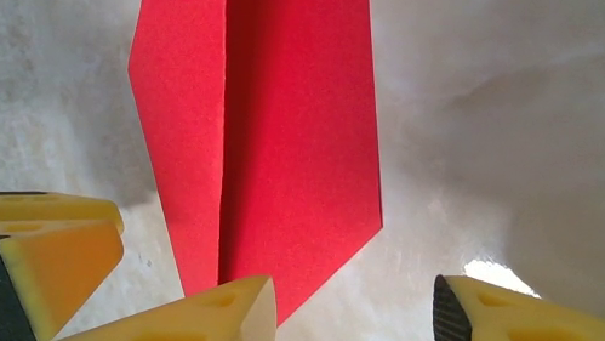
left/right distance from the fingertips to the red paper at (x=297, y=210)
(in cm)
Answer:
1.8 centimeters to the left, roughly.
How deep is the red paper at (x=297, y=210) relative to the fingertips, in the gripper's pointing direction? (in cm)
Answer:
Approx. 4.7 centimeters.
